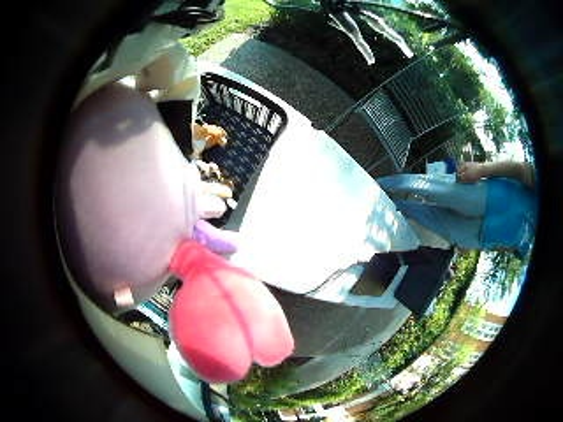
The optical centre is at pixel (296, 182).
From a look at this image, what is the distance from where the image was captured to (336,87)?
106.3 cm

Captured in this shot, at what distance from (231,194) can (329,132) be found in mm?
1035

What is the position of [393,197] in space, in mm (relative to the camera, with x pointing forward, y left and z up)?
(1301, -1134, -44)

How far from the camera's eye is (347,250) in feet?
1.688

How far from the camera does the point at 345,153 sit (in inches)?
19.83

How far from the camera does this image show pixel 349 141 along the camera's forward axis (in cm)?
112.9

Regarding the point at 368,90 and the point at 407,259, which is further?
the point at 368,90

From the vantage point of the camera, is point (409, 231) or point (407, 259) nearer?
point (407, 259)

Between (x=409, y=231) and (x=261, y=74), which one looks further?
(x=261, y=74)

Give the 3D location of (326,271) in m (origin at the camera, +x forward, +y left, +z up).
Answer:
(0.496, -0.133, -0.323)

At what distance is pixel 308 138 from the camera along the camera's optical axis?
45.5 cm

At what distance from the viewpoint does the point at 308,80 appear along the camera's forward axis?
99.2 centimetres

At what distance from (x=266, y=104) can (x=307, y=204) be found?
0.330 metres

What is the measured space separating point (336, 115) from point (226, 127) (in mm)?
1074

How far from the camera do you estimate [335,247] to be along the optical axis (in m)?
0.497

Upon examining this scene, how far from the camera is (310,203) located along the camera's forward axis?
18.08 inches

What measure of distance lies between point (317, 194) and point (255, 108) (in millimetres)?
338

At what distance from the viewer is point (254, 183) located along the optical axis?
285 mm

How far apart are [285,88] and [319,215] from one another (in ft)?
3.635

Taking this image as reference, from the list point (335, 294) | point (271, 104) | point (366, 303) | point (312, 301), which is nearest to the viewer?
point (271, 104)

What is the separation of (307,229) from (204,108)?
1.791ft

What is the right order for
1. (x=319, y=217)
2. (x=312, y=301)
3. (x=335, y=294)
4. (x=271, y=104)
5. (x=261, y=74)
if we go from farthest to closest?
1. (x=312, y=301)
2. (x=261, y=74)
3. (x=335, y=294)
4. (x=319, y=217)
5. (x=271, y=104)

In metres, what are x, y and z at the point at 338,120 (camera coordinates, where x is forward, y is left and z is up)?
(0.939, -0.353, 0.584)
